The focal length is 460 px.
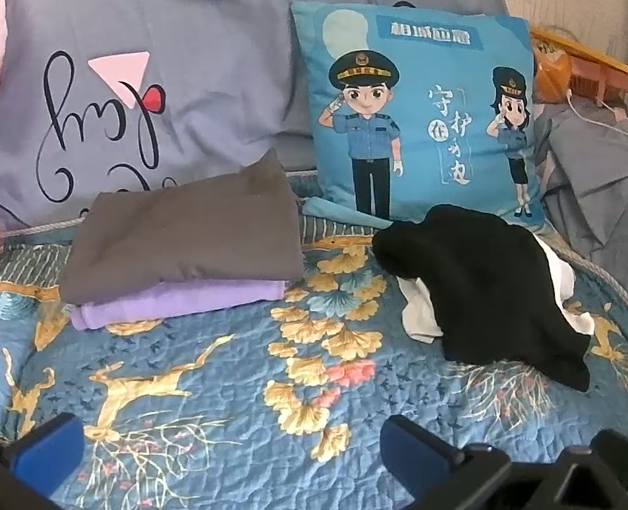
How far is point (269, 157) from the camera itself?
2.173 ft

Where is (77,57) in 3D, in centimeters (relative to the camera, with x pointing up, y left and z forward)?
(34.8, 37.8, 66.8)

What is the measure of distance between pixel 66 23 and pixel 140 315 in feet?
1.723

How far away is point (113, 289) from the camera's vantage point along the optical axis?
50.3 centimetres

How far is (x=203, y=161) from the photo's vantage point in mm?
767

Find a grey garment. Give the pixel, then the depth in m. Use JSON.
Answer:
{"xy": [182, 232], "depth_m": 0.531}

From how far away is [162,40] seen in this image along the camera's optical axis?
68.7cm

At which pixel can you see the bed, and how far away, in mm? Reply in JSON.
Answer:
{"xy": [190, 395], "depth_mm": 456}

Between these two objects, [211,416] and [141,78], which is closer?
[211,416]

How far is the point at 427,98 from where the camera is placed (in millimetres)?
682

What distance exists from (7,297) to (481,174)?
761 millimetres

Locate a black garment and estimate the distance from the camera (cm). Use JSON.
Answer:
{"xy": [488, 284], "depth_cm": 48.9}

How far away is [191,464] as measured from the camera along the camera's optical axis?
1.282 ft

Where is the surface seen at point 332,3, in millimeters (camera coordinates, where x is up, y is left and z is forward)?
(416, -47, 696)

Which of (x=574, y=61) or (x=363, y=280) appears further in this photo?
(x=574, y=61)

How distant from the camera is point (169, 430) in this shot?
42.0 cm

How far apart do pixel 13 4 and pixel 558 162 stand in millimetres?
968

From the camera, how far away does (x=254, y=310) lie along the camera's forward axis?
0.555 metres

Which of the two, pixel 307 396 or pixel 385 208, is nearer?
pixel 307 396

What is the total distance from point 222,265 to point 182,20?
1.474 feet
